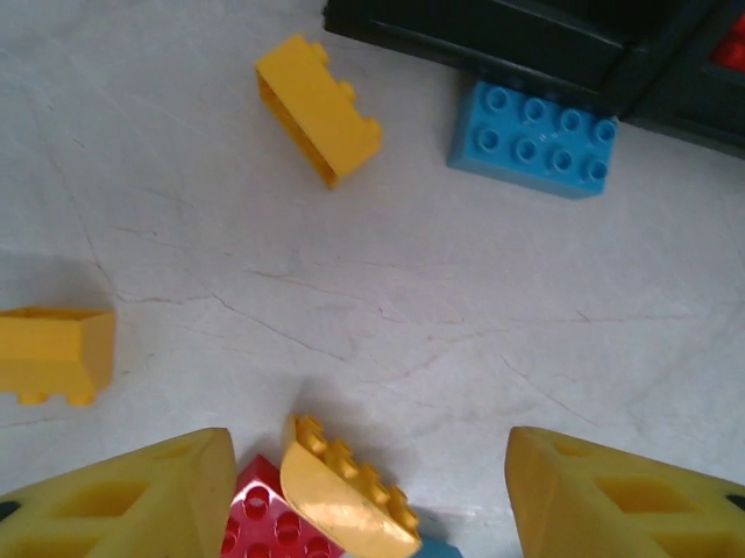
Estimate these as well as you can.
Measured directly from the gripper's fingertips, is the yellow lego at pixel <314, 105> more than 6.2 centimeters away? Write 1 for yes and 0 for no. 1
Comparing the red lego at pixel <264, 529> with the large blue studded plastic brick at pixel <531, 142>, which one lies farther from the fingertips of the gripper? The large blue studded plastic brick.
